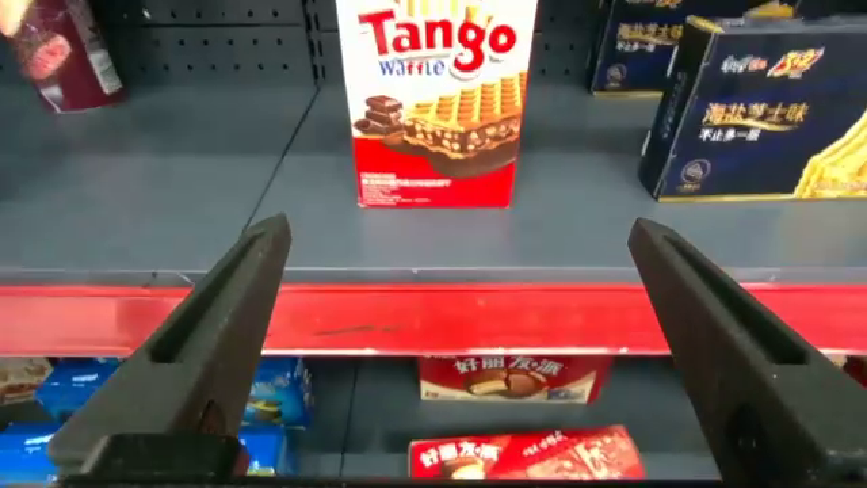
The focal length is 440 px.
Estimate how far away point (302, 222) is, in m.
0.268
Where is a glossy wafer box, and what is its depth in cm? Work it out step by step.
Location: (436, 100)
Opposite edges: (348, 104), (524, 104)
Size in pixels = 524 − 348 = 176 px
Physical size ≈ 9.5 cm
Depth = focal length × physical size ÷ size in pixels = 440 × 9.5 ÷ 176 = 23.8 cm
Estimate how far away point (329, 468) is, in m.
0.543
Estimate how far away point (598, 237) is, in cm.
25.5
